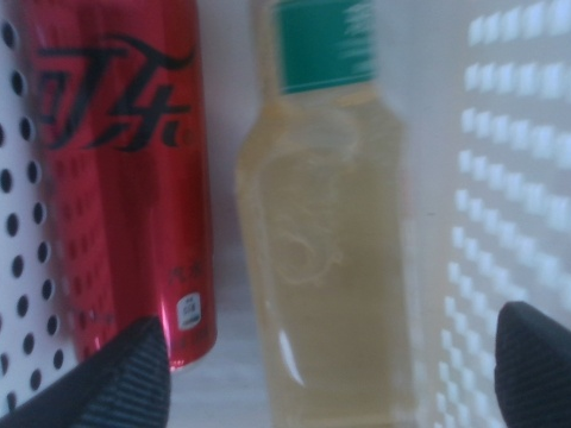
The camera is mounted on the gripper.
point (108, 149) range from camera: 18.3 cm.
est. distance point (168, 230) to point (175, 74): 5.4 cm.
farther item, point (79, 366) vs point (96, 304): Point (96, 304).
